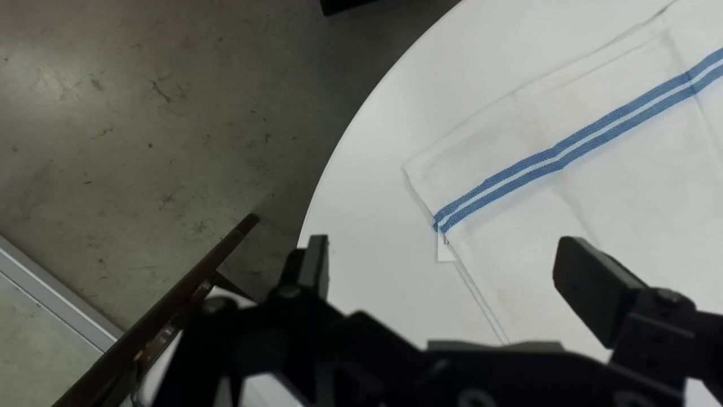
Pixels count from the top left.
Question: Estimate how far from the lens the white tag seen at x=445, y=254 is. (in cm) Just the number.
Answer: 45

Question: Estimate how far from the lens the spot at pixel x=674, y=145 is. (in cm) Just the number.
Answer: 41

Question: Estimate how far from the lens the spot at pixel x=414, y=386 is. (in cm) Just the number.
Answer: 8

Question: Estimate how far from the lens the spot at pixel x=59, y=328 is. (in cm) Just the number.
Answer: 140

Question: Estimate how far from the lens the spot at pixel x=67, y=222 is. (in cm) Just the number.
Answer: 133

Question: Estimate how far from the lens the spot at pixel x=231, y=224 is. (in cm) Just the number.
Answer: 130

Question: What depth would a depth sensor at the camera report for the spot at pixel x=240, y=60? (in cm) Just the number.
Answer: 117

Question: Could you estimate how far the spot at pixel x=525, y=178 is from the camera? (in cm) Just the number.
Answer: 43

